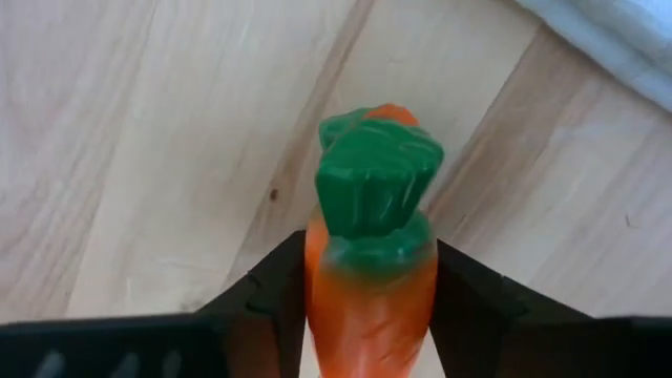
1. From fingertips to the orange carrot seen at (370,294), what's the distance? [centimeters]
4.1 centimeters
